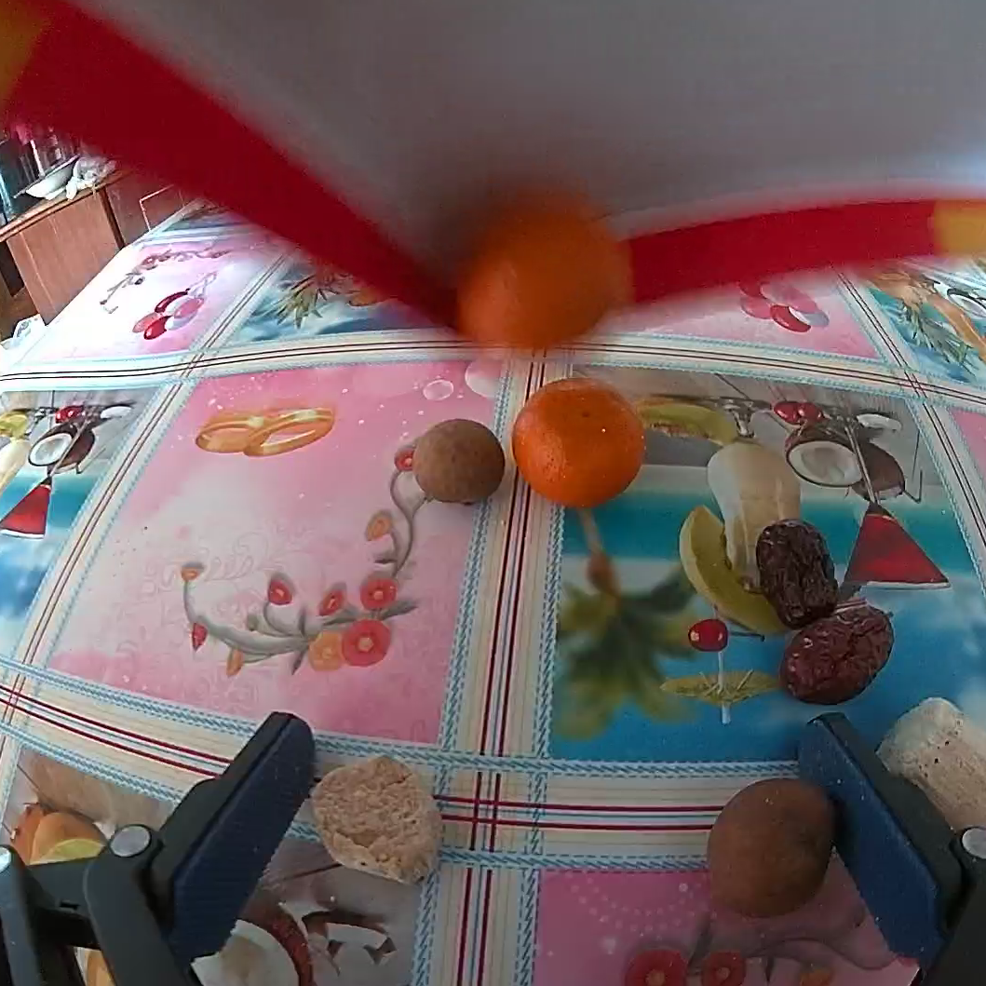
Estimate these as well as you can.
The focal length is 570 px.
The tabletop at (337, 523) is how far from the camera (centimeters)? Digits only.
14.2
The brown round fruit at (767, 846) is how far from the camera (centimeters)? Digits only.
8.0
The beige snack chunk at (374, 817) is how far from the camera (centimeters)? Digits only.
8.9
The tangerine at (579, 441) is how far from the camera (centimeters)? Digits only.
12.8
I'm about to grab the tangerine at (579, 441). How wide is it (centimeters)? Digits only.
3.1
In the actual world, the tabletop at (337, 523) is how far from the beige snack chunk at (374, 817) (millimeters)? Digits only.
80
